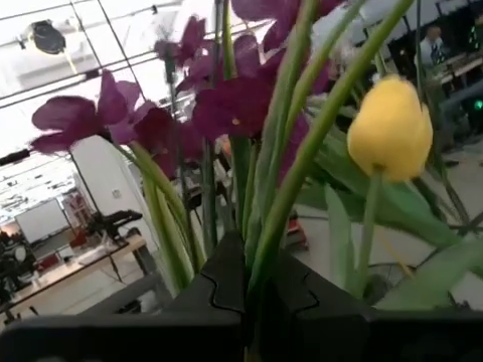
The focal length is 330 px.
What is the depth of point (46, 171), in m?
3.138
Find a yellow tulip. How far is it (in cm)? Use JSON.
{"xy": [391, 129], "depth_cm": 15.5}
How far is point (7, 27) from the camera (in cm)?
321.2
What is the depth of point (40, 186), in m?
3.134
